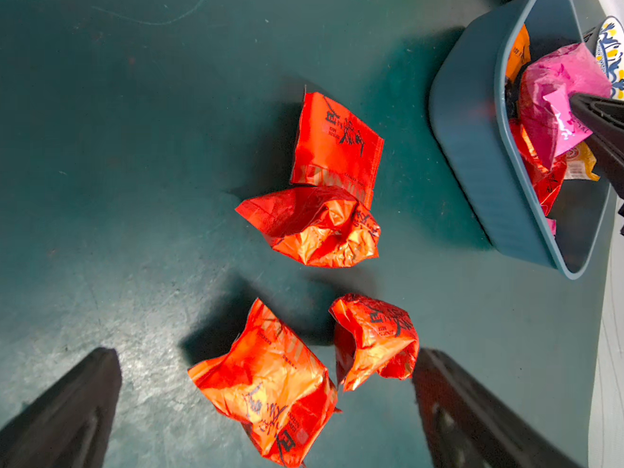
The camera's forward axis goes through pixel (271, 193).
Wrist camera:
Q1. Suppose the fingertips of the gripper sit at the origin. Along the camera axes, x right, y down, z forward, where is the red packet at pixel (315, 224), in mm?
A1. (24, -34, 73)

